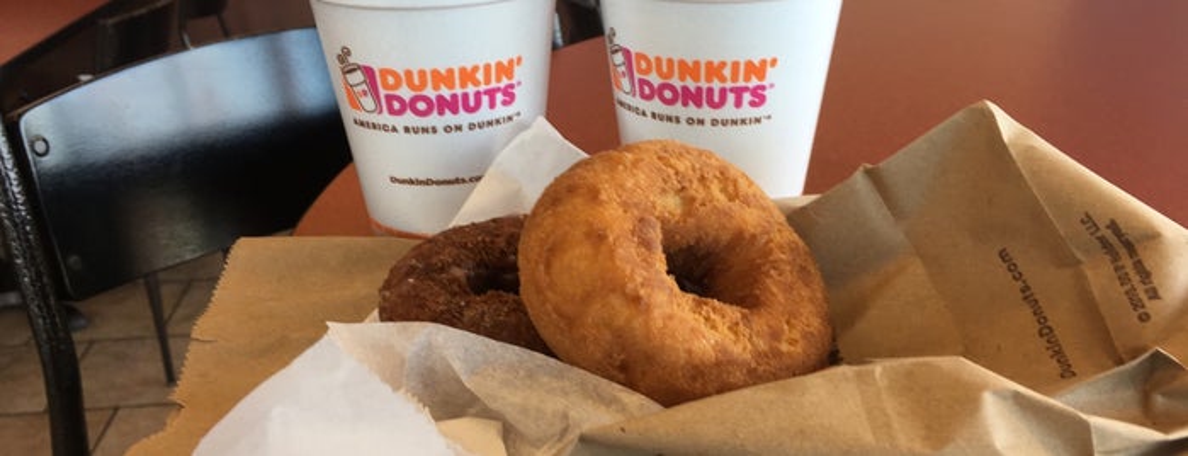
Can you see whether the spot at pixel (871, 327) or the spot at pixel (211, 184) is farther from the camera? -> The spot at pixel (211, 184)
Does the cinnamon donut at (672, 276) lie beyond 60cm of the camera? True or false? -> False
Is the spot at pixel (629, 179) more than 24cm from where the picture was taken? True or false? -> True
